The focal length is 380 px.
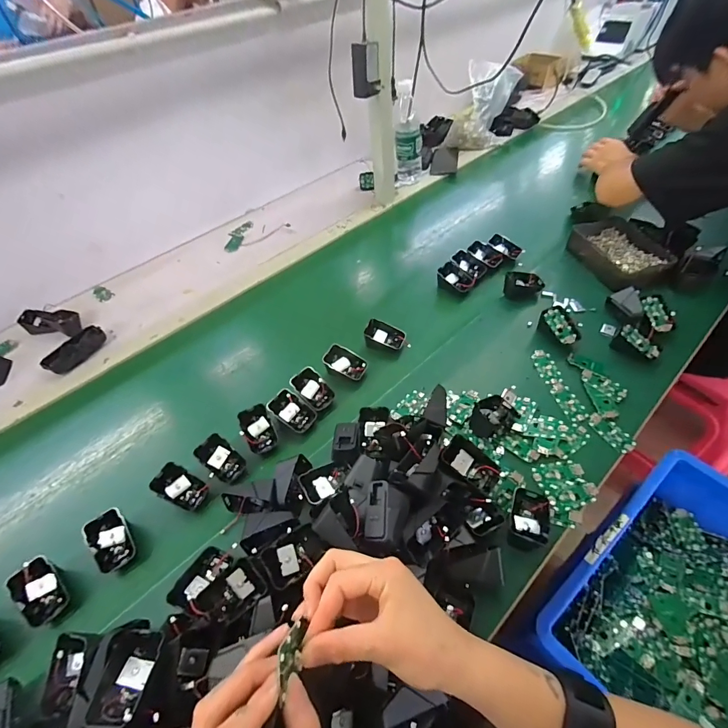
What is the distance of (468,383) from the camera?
0.62 m

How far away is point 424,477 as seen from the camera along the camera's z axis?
44.7cm

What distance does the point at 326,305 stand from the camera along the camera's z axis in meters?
0.76

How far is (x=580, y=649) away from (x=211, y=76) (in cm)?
130.1

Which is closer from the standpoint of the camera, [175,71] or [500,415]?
[500,415]

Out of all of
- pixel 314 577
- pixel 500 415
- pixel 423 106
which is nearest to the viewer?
pixel 314 577

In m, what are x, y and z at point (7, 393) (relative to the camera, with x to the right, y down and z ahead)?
(-0.632, 0.053, 0.682)

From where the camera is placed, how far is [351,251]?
2.849 ft

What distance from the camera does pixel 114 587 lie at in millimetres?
476

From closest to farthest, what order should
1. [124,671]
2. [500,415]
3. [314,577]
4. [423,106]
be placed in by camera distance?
[314,577] → [124,671] → [500,415] → [423,106]

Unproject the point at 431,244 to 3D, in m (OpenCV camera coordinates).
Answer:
(0.153, -0.273, 0.874)

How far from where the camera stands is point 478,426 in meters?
0.54

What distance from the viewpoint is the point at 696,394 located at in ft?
3.04

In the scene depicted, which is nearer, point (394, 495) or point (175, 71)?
point (394, 495)

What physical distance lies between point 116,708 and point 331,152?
1.14m

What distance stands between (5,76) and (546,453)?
1120mm

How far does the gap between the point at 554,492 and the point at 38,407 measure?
828 millimetres

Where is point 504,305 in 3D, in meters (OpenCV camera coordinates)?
(0.260, -0.109, 0.715)

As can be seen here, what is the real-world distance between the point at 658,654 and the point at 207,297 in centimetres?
97.0

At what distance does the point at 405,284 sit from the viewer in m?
0.80

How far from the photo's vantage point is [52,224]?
2.713ft

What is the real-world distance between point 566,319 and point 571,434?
20.7 centimetres

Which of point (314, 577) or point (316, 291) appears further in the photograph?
point (316, 291)
